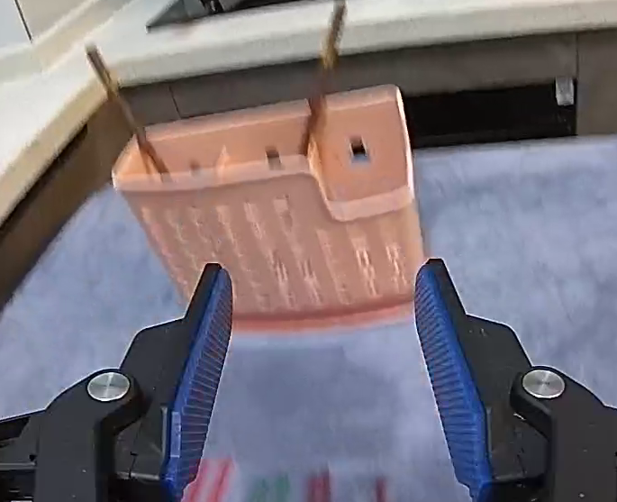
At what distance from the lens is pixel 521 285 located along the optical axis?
0.383 meters

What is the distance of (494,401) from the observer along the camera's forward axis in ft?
0.262

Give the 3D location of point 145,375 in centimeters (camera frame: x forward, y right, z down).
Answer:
(8.9, -2.7, 2.1)

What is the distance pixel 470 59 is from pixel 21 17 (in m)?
0.698

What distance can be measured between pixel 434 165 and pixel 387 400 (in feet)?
0.819

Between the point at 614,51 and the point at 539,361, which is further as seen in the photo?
the point at 614,51

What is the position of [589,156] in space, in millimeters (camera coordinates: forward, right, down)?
(462, 258, -78)

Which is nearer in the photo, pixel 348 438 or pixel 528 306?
pixel 348 438

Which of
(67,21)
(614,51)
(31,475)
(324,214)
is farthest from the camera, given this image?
(67,21)

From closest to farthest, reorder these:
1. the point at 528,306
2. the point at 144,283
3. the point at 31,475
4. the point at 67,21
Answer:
the point at 31,475
the point at 528,306
the point at 144,283
the point at 67,21

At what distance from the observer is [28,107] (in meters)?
0.710

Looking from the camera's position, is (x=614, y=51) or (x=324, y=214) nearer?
(x=324, y=214)

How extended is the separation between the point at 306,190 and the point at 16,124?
544 mm

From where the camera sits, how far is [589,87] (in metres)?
0.688

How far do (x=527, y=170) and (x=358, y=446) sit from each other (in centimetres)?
29.0

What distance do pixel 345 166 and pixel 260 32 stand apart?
0.426 meters

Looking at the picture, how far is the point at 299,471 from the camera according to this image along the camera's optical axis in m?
0.325

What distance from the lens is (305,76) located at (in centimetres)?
74.5

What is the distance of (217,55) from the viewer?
2.417 feet

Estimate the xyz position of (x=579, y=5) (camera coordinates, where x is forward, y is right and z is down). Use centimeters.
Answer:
(59.6, 34.7, -29.7)

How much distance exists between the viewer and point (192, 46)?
2.433ft

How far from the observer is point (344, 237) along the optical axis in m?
0.345

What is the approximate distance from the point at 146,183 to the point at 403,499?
242 mm
